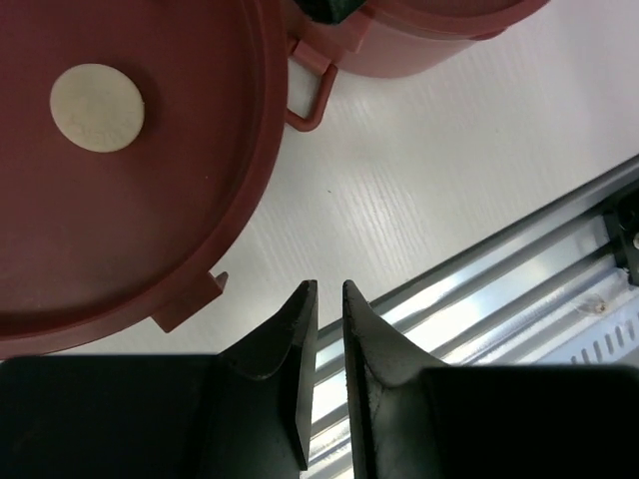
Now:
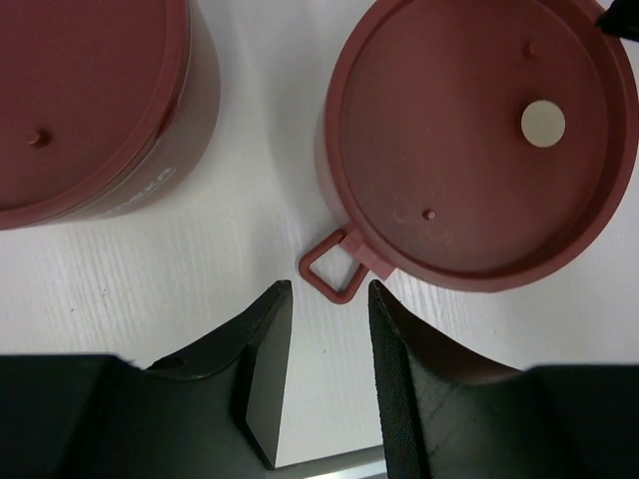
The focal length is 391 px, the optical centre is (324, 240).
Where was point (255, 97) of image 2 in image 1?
out of view
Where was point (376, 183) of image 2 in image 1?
out of view
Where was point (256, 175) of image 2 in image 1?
out of view
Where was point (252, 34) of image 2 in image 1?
out of view
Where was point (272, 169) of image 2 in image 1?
out of view
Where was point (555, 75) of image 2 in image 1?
out of view
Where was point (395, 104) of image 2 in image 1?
out of view
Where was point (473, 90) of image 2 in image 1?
out of view
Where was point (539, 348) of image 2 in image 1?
[541, 138]
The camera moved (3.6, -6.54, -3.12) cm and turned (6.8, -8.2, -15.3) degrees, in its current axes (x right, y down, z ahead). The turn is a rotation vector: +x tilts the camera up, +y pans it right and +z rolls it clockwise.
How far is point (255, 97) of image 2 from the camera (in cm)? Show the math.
Same point in image 1: out of view, so can't triangulate
Depth ≈ 22.7 cm
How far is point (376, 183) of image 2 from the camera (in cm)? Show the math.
Same point in image 1: out of view, so can't triangulate
Depth ≈ 17.7 cm
